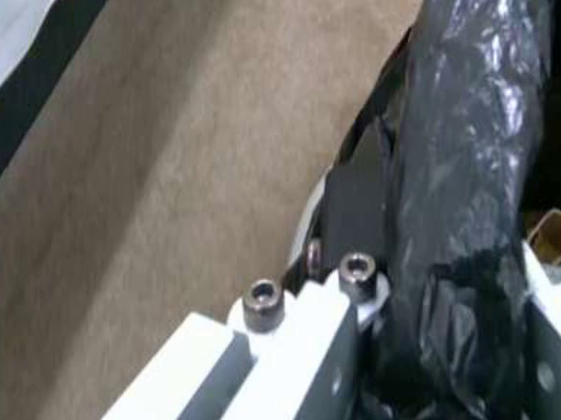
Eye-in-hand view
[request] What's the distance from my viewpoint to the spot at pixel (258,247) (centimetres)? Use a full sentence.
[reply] The distance between the camera and the spot at pixel (258,247) comes out to 55 cm.
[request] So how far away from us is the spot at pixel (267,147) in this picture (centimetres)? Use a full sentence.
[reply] The range from the camera to the spot at pixel (267,147) is 60 cm.
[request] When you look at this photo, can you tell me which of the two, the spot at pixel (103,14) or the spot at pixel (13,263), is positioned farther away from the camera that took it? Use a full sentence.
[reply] Of the spot at pixel (103,14) and the spot at pixel (13,263), the camera is farther from the spot at pixel (103,14).
